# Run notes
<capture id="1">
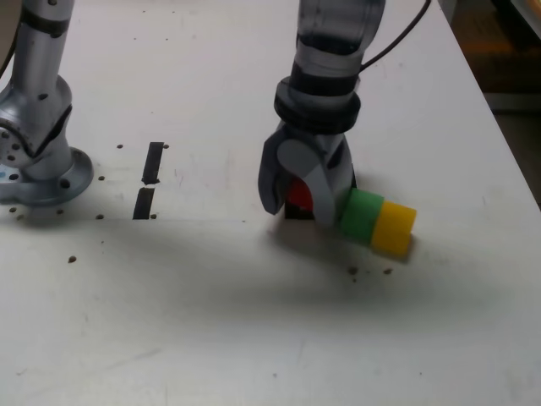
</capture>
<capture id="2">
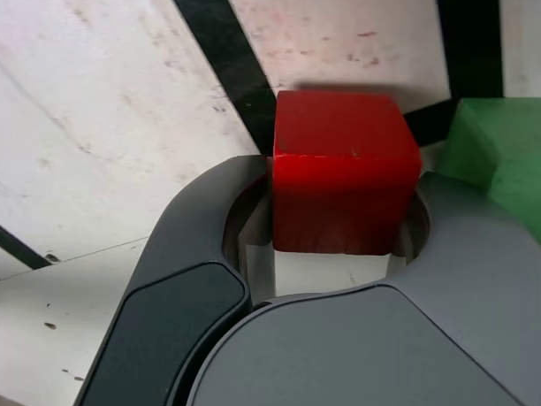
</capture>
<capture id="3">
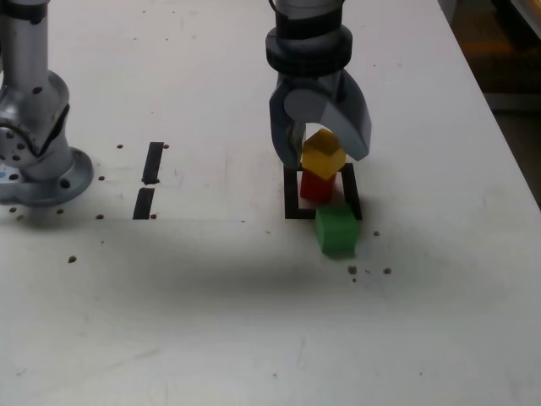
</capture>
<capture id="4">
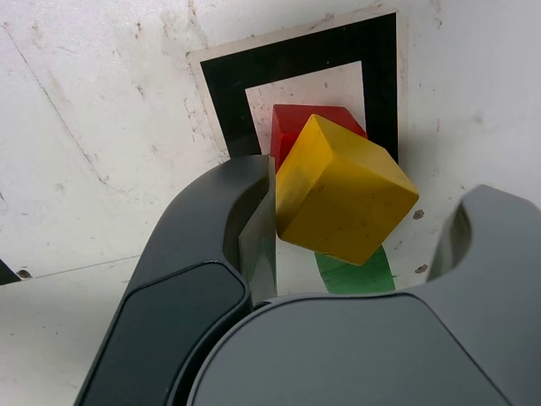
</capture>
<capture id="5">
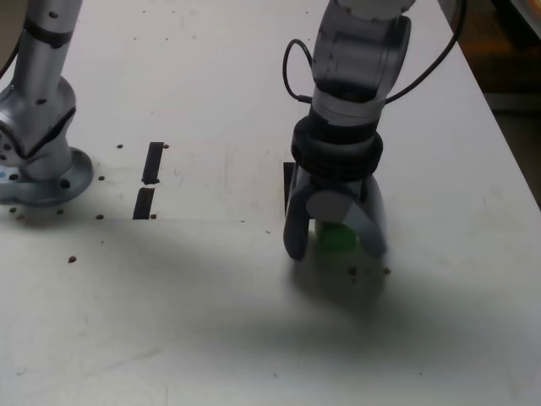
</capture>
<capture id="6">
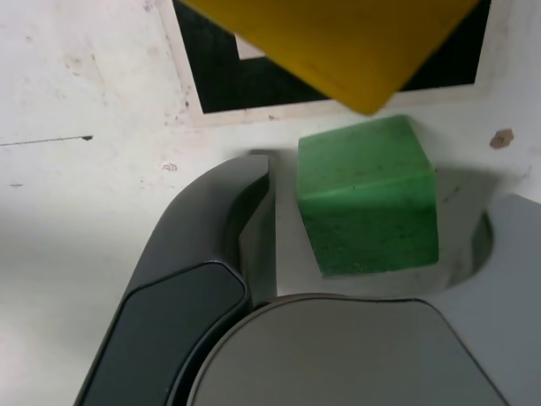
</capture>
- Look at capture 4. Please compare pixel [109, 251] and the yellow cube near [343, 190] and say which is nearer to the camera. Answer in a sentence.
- Of pixel [109, 251] and the yellow cube near [343, 190], the lower depth value goes to the yellow cube near [343, 190].
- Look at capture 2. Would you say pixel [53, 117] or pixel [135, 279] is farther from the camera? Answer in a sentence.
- Of the pair pixel [53, 117] and pixel [135, 279], the one farther out is pixel [53, 117].
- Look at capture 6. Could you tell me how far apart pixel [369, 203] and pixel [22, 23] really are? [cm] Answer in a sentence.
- Pixel [369, 203] and pixel [22, 23] sit about 13.0 cm from each other.
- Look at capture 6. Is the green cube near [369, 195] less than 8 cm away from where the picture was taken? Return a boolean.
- False
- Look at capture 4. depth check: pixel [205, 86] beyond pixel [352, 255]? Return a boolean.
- True
